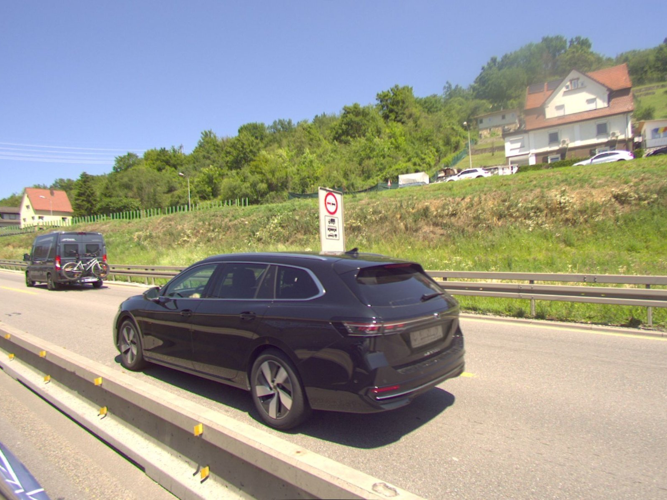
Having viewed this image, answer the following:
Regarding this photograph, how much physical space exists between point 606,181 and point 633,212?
15.9ft

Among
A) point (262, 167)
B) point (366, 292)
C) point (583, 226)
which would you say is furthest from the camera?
point (262, 167)

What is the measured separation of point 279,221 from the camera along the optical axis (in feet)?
118

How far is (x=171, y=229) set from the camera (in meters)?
44.9

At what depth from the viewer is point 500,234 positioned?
975 inches

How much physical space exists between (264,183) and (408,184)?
26594 millimetres

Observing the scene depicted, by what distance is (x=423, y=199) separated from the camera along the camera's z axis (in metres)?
32.5

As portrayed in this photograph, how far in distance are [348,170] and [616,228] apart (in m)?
42.7

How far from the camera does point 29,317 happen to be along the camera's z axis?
1005cm

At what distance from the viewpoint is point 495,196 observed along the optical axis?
96.9 ft

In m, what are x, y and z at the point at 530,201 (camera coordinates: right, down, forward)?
(12.76, -3.06, 27.01)

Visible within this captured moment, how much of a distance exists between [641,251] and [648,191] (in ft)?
21.4

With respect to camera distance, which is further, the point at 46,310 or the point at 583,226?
the point at 583,226

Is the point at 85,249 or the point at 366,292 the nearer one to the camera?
the point at 366,292

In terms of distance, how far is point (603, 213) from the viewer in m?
23.8

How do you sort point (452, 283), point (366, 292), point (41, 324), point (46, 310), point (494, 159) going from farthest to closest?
point (494, 159), point (46, 310), point (41, 324), point (366, 292), point (452, 283)

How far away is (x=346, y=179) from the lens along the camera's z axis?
61.8 m

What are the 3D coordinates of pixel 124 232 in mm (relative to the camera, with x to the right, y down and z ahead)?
(-26117, -2103, 51864)

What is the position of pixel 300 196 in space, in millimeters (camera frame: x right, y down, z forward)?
(-4730, -7614, 60446)

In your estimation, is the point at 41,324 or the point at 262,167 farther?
the point at 262,167

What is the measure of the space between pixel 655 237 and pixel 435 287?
75.7ft

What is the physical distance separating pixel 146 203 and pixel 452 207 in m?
67.1

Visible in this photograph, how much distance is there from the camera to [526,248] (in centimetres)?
2289
